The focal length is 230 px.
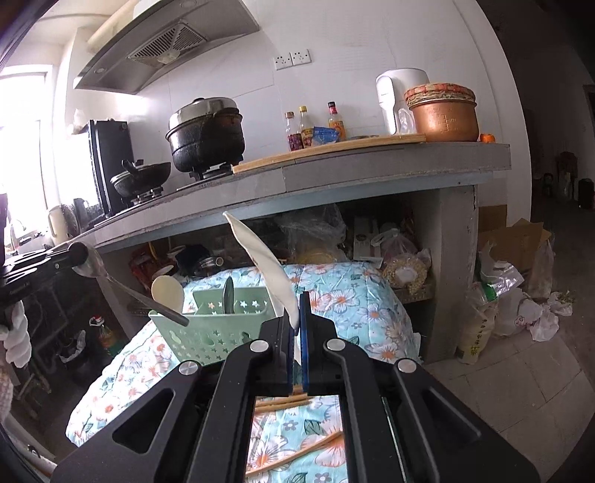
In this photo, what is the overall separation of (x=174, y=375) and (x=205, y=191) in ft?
1.738

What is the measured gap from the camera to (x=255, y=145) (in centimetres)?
101.1

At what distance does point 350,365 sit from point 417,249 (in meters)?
0.783

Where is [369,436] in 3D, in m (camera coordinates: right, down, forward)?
(0.018, 0.047, 0.039)

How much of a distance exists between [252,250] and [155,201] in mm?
598

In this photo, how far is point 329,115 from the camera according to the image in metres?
0.905

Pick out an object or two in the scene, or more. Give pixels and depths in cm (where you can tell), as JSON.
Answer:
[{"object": "pale round scoop", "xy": [167, 292], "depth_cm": 32.3}, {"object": "green basket", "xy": [212, 316], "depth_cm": 24.6}, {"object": "metal spoon", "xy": [112, 277]}]

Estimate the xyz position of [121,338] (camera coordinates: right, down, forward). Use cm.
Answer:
(-100.2, 53.8, 95.7)

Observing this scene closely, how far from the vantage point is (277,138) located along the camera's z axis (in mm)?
982

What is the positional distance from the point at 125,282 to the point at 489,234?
5.263ft

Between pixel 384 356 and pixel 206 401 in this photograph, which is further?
pixel 384 356

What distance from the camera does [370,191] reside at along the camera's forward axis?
0.507 m

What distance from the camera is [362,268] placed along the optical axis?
1.758ft

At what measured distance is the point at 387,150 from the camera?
431 millimetres

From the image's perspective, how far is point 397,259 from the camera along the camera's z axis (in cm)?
65.7

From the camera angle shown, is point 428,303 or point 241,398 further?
point 428,303

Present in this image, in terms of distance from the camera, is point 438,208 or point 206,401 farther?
point 438,208

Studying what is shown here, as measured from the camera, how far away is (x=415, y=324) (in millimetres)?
734
